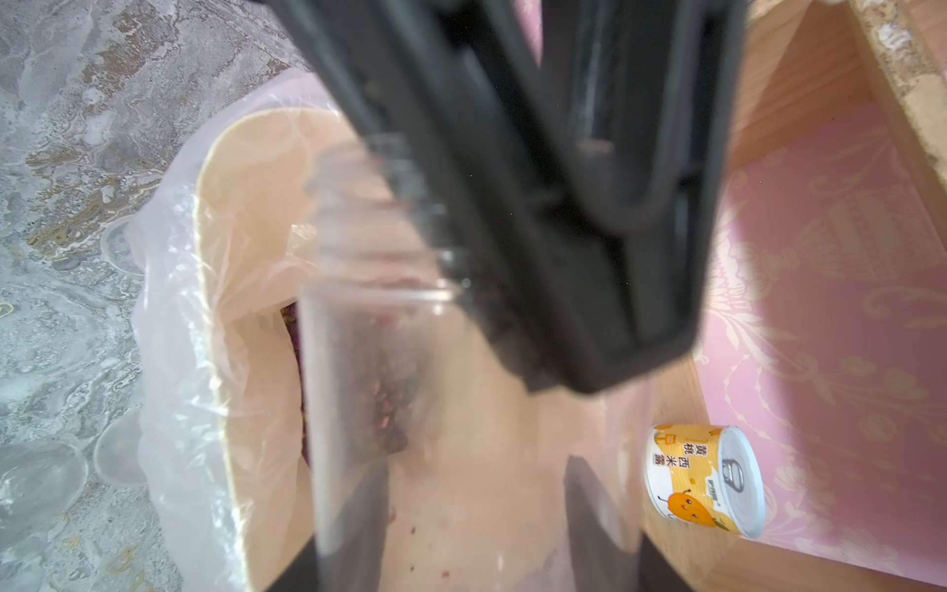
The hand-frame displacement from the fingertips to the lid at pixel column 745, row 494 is 8.3 inches right, 6.4 inches down and 4.1 inches forward.
